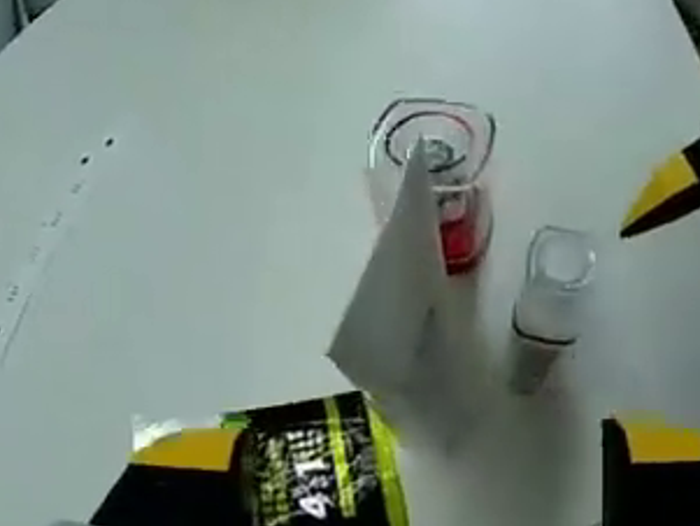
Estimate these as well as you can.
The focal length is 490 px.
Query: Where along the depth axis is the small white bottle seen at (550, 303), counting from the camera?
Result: 17.4 cm
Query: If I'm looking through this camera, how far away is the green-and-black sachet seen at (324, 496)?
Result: 24.8 cm
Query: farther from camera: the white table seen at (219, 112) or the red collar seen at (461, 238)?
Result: the white table
